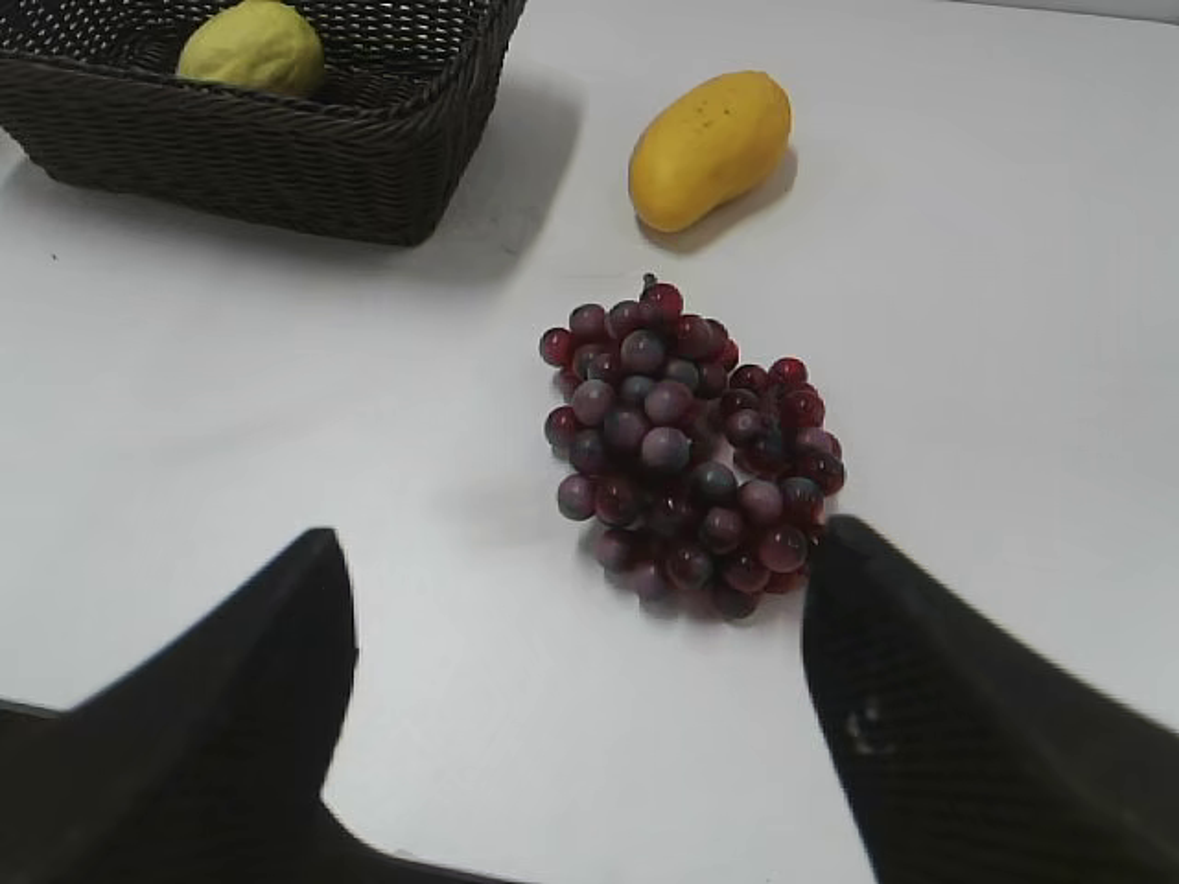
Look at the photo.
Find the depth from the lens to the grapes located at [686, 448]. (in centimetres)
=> 33.2cm
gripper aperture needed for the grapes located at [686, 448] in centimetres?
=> 11.3cm
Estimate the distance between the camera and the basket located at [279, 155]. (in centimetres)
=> 43.7cm
